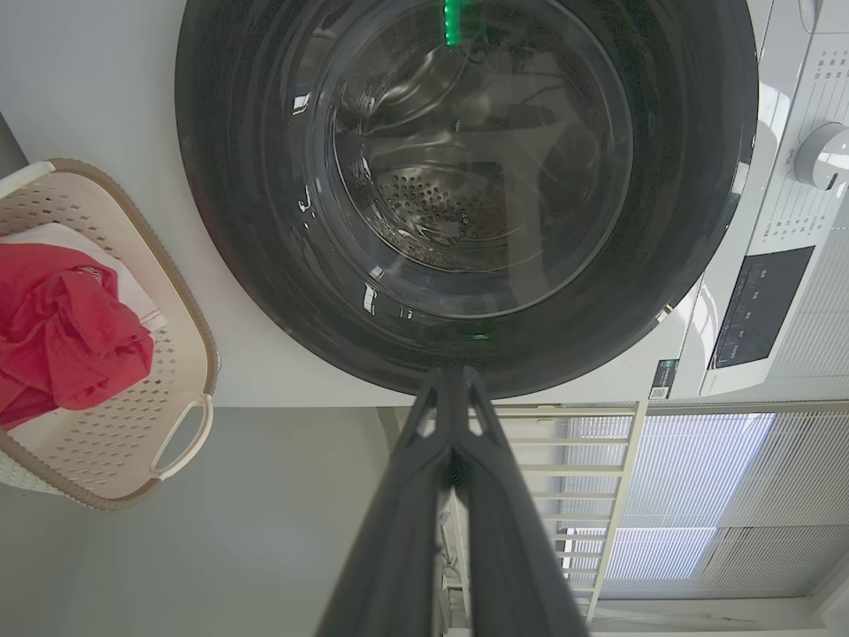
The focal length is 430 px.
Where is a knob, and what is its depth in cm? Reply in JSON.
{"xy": [829, 153], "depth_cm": 35.9}
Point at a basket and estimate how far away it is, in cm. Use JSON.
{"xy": [91, 461], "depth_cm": 44.8}
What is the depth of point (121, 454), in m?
0.471
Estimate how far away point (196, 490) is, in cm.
68.8
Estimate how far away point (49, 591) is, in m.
0.441
